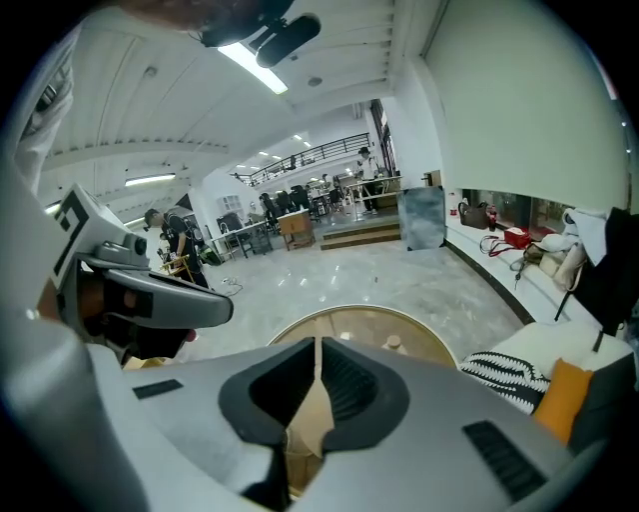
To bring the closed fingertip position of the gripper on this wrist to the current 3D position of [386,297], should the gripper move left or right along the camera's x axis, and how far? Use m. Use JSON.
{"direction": "right", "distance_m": 0.575}

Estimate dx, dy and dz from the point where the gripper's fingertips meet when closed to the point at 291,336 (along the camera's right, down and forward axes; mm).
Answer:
(-103, 236, 438)

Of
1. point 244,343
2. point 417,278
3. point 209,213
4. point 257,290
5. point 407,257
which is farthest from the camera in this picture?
point 209,213

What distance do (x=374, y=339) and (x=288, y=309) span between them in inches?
40.61

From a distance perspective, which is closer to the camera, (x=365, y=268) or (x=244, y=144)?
(x=365, y=268)

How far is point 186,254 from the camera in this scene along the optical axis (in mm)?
1529

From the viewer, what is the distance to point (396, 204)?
3.541 m

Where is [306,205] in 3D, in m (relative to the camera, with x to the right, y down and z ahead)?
(-0.338, -1.411, 3.638)

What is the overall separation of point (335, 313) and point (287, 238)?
121.47 inches

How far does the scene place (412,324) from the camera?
1.425ft

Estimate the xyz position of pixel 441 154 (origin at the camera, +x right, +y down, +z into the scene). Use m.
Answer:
(1.428, -1.253, 1.250)

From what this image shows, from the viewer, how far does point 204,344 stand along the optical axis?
112.2 centimetres

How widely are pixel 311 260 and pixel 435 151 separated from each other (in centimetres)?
233.0

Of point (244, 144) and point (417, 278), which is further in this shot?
point (244, 144)

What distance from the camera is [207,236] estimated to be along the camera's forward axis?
4.198m

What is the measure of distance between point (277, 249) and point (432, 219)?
3.222 meters

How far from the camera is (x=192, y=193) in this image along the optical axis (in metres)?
3.628

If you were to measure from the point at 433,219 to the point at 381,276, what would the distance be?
104.3 cm

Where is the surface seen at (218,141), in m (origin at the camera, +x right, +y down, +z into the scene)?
(-2.180, -2.590, 2.369)

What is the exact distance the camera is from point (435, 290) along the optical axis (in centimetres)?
107.3

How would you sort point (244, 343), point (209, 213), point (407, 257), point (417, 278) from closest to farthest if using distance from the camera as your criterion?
1. point (244, 343)
2. point (417, 278)
3. point (407, 257)
4. point (209, 213)

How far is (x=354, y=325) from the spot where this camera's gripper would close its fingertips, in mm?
526

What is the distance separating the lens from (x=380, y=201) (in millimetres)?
3595

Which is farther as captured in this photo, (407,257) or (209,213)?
(209,213)

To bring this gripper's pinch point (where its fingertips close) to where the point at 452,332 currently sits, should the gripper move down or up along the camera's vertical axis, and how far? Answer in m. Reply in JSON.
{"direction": "down", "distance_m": 0.383}

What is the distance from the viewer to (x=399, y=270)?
1.500 m

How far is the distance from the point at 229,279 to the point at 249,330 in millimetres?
1704
